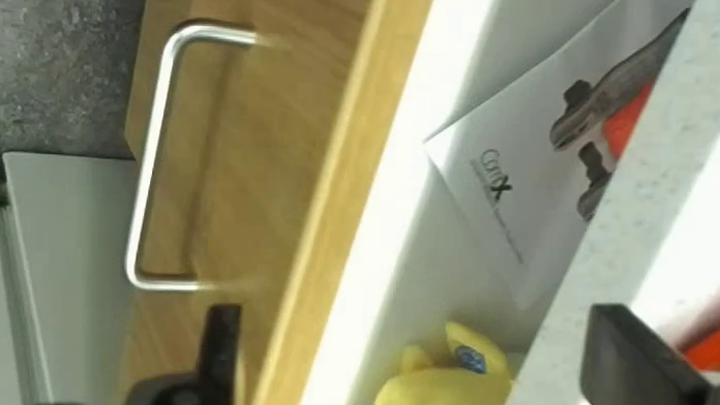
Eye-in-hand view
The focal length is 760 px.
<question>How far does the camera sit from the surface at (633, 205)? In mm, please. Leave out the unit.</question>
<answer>259</answer>
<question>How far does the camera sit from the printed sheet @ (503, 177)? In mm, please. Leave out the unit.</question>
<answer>409</answer>
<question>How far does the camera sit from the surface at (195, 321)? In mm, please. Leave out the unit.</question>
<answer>311</answer>
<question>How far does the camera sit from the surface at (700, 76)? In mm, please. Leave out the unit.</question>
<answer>243</answer>
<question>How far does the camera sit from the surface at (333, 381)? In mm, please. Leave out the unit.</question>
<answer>436</answer>
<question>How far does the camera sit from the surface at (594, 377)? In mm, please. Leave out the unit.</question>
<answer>166</answer>
